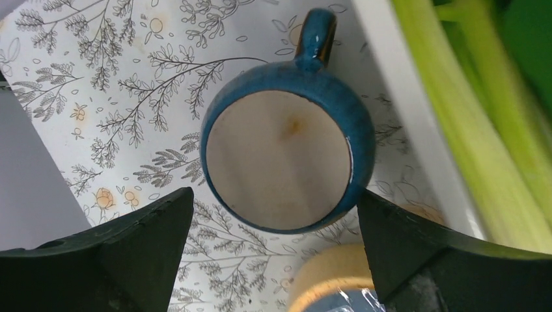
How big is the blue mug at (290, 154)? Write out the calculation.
True span ≈ 7.4 cm
Edges: (259, 66), (316, 229)
Span in pixels = √((316 − 259)² + (229 − 66)²) = 173 px
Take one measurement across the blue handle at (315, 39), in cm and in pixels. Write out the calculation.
True span ≈ 1.4 cm
Edges: (300, 36), (332, 43)
Span in pixels = √((332 − 300)² + (43 − 36)²) = 33 px
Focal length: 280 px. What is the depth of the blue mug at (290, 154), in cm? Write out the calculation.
Distance = focal length × true span / span in pixels = 280 × 7.4 / 173 = 12.0 cm
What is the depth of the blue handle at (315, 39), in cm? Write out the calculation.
Distance = focal length × true span / span in pixels = 280 × 1.4 / 33 = 11.9 cm
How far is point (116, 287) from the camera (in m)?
0.079
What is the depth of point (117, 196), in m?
0.226
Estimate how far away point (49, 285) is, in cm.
5.7
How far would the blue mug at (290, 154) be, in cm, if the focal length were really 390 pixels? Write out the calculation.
Distance = focal length × true span / span in pixels = 390 × 7.4 / 173 = 16.7 cm
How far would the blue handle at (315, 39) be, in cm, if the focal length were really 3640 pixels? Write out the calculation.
Distance = focal length × true span / span in pixels = 3640 × 1.4 / 33 = 154.4 cm
